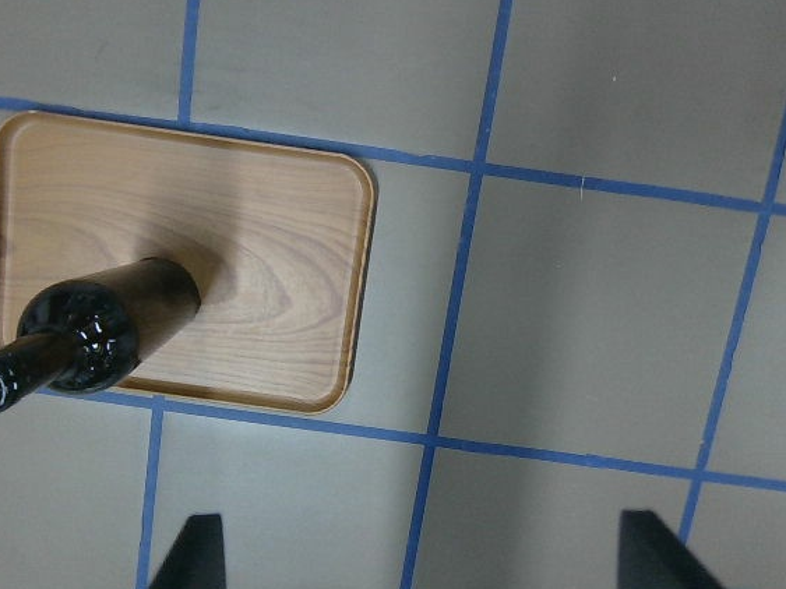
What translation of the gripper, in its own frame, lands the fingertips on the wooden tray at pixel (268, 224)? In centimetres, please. It's 9.4 centimetres to the left, 7.6 centimetres up and 38.6 centimetres forward.
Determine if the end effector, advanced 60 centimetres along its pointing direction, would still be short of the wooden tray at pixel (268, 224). no
